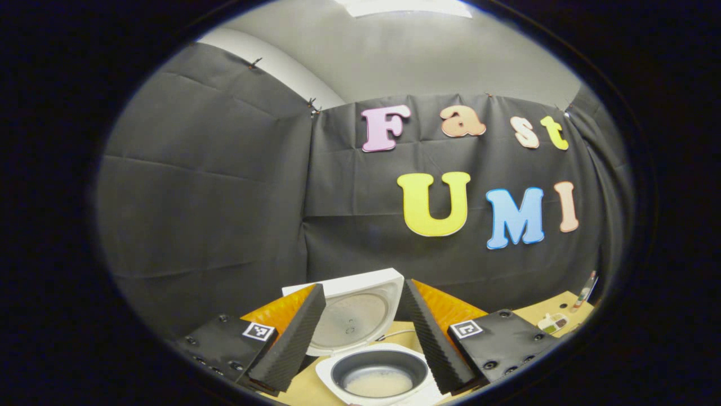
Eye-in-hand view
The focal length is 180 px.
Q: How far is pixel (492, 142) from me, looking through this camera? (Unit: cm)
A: 72.8 centimetres
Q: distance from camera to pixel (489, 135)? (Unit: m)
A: 0.737 metres
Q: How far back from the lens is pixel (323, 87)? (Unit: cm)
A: 209.5 centimetres
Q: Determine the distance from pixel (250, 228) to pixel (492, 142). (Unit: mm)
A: 1293 millimetres
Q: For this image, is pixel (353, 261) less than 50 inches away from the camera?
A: Yes
